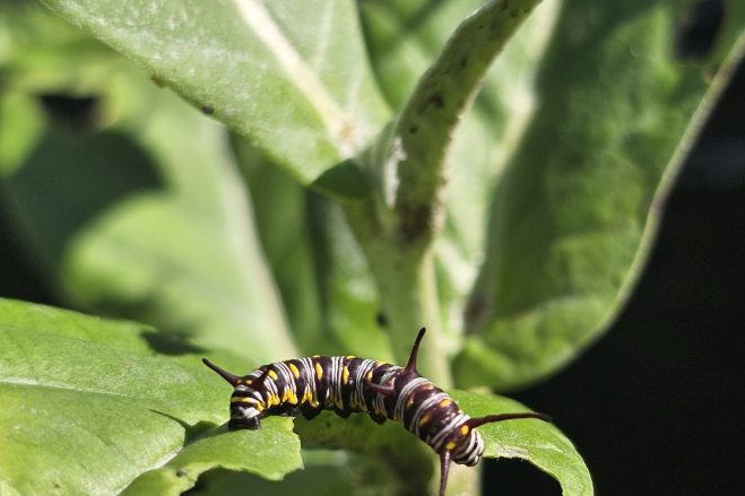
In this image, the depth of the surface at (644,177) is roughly 0.227 m.
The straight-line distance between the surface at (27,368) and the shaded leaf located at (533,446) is 0.049 m.
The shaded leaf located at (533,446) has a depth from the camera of 0.176 m.
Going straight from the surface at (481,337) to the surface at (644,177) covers 0.029 m.
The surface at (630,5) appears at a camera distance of 0.249 m.
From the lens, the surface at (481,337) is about 0.234 m away.
